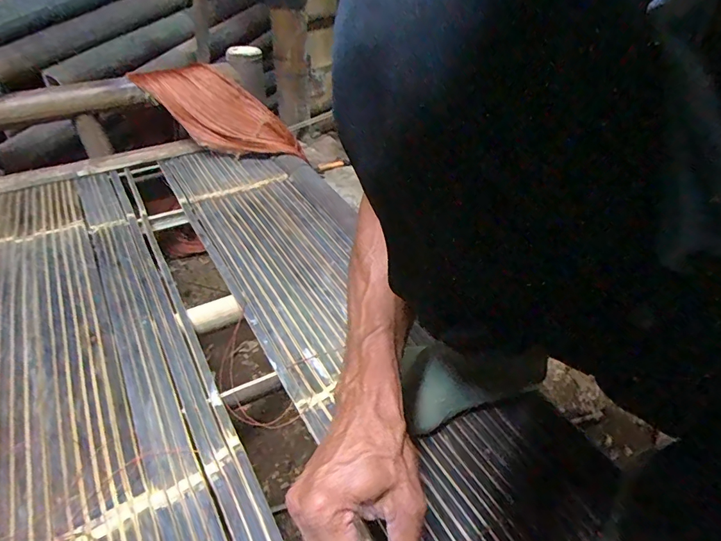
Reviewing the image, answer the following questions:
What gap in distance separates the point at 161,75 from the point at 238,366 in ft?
2.056

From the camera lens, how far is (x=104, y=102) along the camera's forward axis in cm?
84.0

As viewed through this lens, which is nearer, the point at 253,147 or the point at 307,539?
the point at 307,539

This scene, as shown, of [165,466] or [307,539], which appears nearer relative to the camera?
[307,539]

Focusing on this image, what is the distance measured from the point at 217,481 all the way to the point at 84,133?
2.857 feet

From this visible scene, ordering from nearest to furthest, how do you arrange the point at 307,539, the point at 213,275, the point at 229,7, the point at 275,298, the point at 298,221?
the point at 307,539
the point at 275,298
the point at 298,221
the point at 213,275
the point at 229,7

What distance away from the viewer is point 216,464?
0.403 m

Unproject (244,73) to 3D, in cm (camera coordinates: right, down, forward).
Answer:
(-26.6, -44.8, 96.3)

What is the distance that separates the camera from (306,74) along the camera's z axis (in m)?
1.655

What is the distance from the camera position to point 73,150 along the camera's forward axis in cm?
101.2

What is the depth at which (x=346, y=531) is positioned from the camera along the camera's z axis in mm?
257

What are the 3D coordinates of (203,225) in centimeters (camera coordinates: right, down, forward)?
(-27.6, -7.9, 73.9)

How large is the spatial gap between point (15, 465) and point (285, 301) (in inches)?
12.54

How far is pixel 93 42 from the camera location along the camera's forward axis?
1088 mm

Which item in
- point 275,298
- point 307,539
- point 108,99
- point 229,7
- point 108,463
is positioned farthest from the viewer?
point 229,7

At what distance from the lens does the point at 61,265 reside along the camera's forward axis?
1.985ft

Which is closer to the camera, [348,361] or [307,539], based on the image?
[307,539]

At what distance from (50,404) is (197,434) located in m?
0.158

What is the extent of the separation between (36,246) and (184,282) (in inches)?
17.66

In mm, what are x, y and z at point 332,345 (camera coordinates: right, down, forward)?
(-37, 94, 534)

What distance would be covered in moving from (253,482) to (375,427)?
17.8cm

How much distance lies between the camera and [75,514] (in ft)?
1.179

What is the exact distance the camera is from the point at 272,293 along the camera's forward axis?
592 mm
